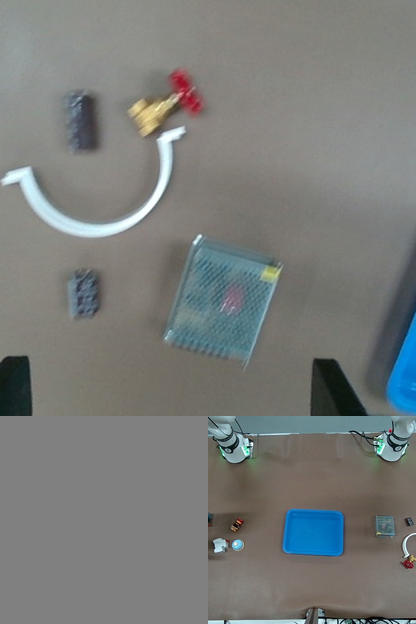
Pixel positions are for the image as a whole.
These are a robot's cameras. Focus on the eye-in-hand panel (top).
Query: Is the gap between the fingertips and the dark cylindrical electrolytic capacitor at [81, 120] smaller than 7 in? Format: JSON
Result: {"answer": false}
